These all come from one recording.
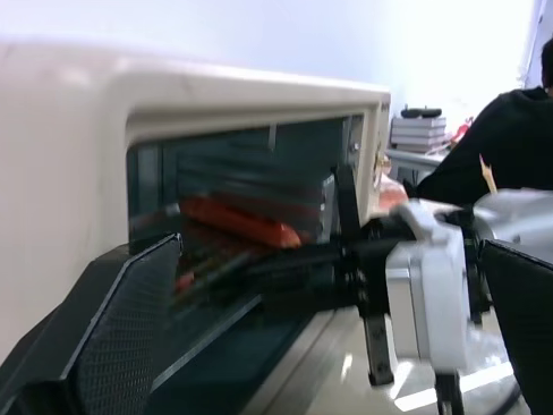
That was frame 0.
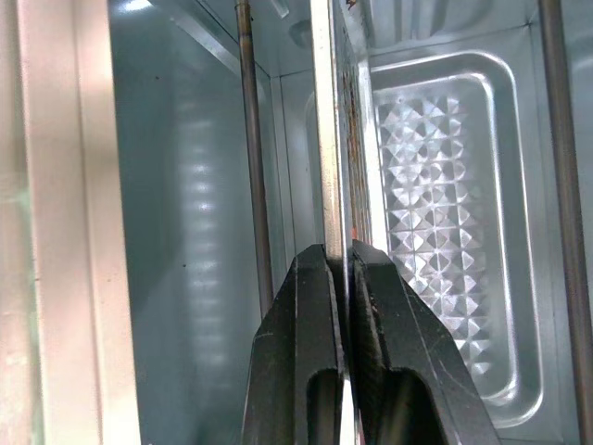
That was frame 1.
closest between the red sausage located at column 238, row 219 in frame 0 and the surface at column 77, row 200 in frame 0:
the surface at column 77, row 200 in frame 0
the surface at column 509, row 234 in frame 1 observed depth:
25.5 cm
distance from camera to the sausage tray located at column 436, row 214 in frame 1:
25.2 cm
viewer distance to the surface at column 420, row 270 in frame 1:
25.3 cm
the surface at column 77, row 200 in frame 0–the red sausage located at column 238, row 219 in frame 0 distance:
27.0 cm
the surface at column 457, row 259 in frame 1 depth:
25.0 cm
